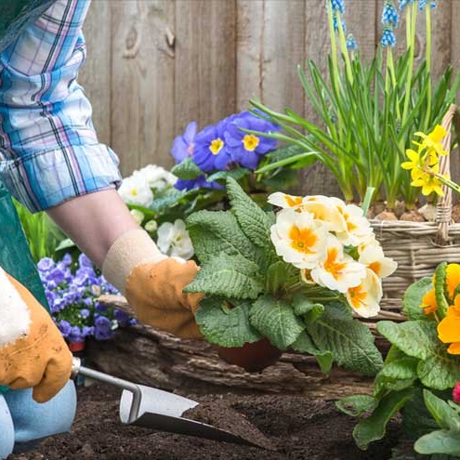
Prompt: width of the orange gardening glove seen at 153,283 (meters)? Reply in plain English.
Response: The width of the orange gardening glove seen at 153,283 is 0.09 m.

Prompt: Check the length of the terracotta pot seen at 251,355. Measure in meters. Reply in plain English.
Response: The span of the terracotta pot seen at 251,355 along its longest direction is 0.09 m.

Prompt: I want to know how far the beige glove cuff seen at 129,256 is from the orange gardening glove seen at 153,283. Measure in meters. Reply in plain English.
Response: The distance from the beige glove cuff seen at 129,256 to the orange gardening glove seen at 153,283 is 0.08 m.

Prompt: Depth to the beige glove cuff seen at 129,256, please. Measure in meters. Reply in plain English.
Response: The distance between the lens and the beige glove cuff seen at 129,256 is 1.84 m.

